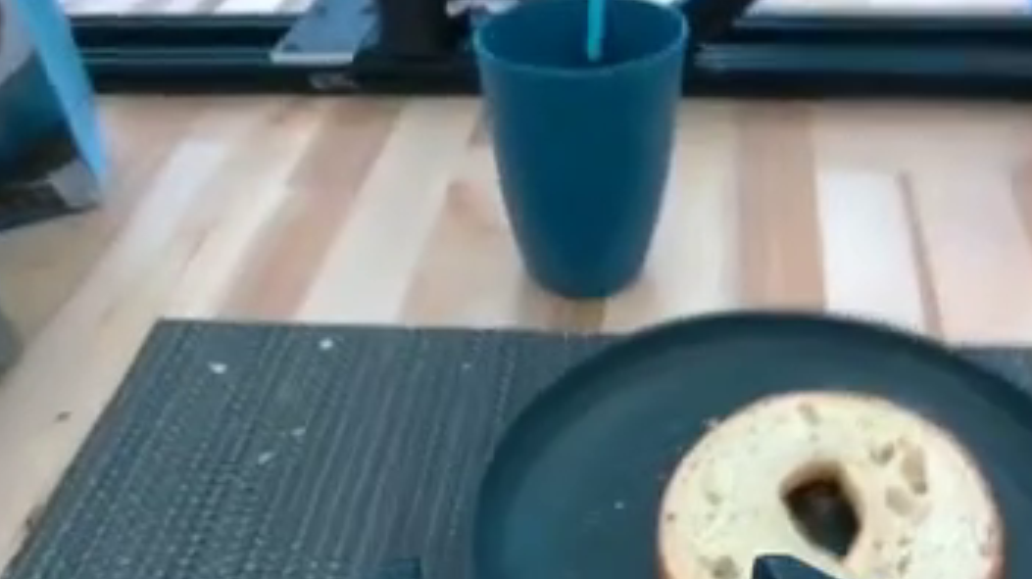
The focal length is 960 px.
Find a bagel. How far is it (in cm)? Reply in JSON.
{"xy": [810, 439], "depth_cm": 29.8}
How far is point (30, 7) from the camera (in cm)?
41.0
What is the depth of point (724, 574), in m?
0.266
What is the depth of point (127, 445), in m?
0.360
